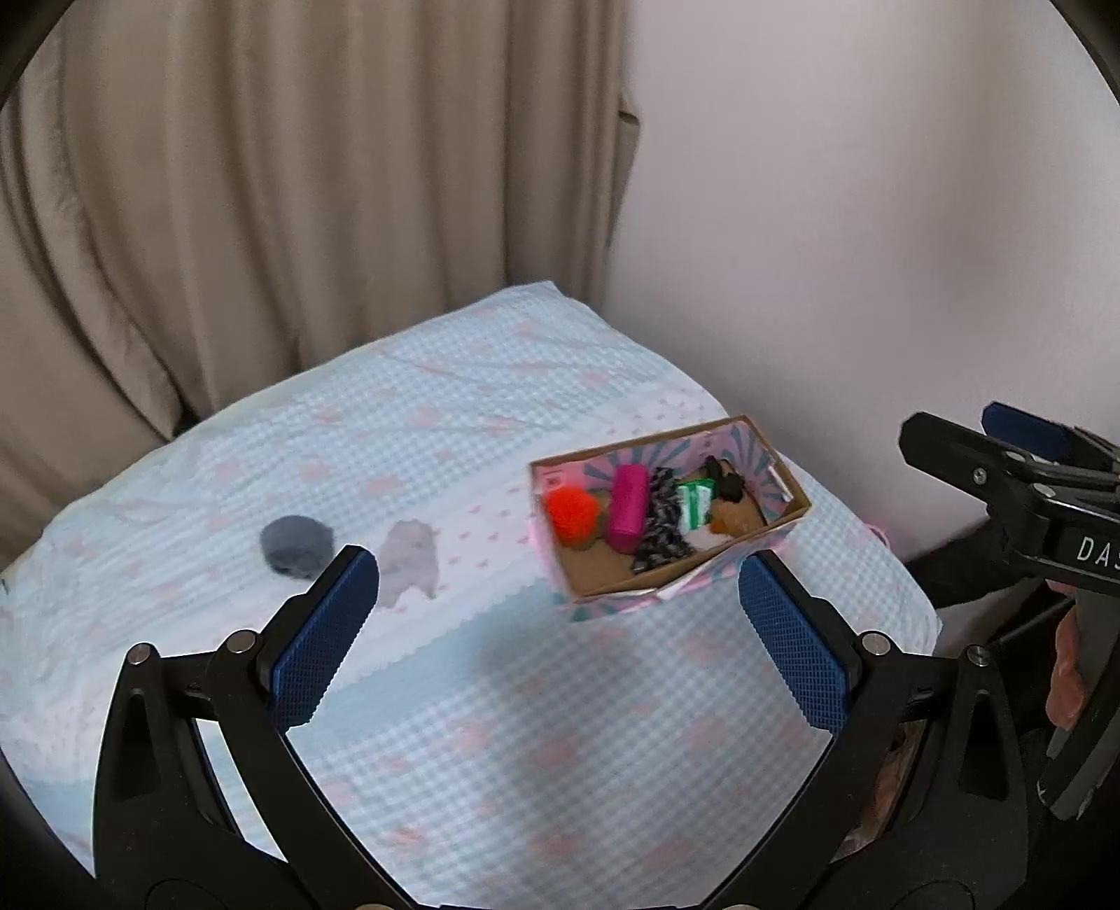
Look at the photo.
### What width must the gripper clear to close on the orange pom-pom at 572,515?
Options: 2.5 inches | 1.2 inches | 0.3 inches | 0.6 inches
2.5 inches

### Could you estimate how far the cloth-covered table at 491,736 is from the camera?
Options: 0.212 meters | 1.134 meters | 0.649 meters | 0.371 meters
0.371 meters

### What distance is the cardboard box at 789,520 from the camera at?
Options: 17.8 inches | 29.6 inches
17.8 inches

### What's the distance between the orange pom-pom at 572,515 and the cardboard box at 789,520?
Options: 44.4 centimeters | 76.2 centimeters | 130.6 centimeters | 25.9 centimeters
25.9 centimeters

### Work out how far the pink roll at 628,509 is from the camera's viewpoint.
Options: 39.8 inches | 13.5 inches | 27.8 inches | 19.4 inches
19.4 inches

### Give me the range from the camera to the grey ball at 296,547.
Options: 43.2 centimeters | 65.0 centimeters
43.2 centimeters

